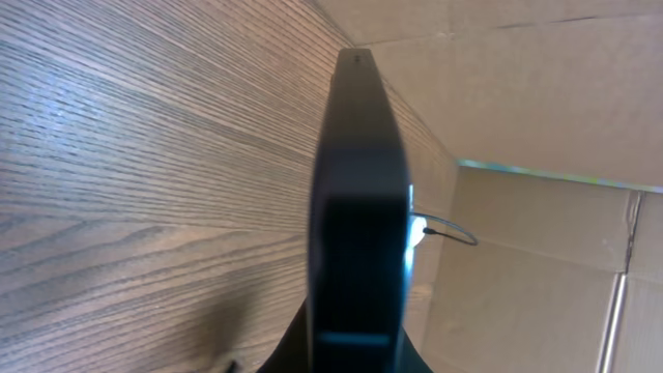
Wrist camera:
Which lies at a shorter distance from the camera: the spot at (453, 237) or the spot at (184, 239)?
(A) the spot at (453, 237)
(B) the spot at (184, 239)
(B)
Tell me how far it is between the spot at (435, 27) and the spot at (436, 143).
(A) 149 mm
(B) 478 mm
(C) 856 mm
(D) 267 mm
(B)
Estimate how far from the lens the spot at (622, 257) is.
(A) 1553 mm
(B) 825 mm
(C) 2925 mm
(B)
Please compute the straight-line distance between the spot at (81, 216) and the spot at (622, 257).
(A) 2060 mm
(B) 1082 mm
(B)
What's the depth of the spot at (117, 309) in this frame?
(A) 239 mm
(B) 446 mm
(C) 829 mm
(A)
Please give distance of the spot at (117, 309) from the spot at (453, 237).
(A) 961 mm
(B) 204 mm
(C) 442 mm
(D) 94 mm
(A)
